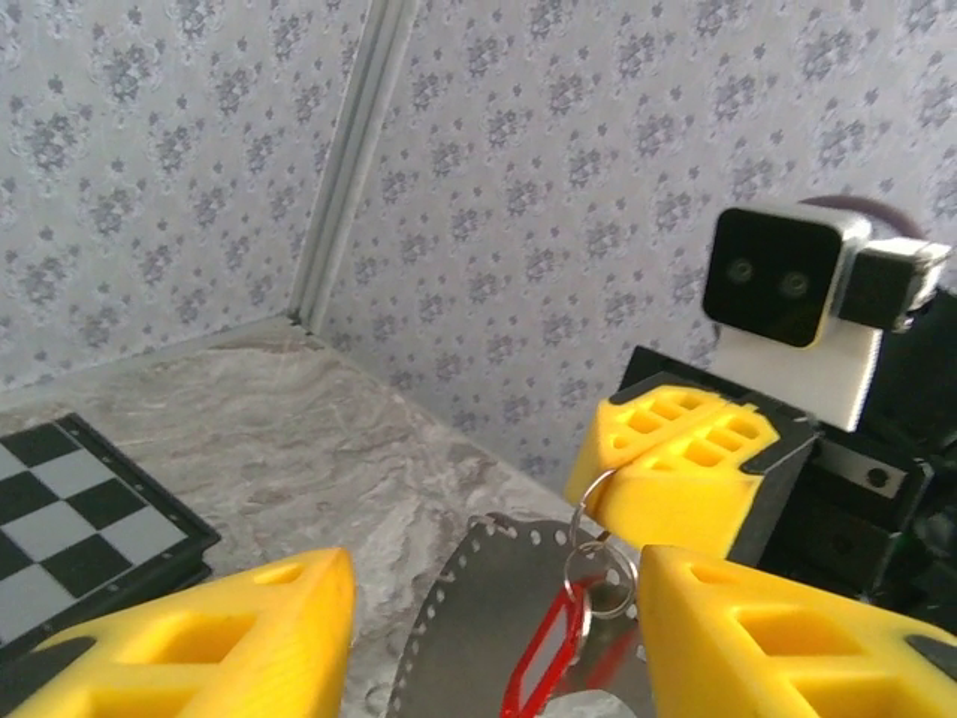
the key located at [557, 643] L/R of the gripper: right
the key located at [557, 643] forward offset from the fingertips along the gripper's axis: 4 cm
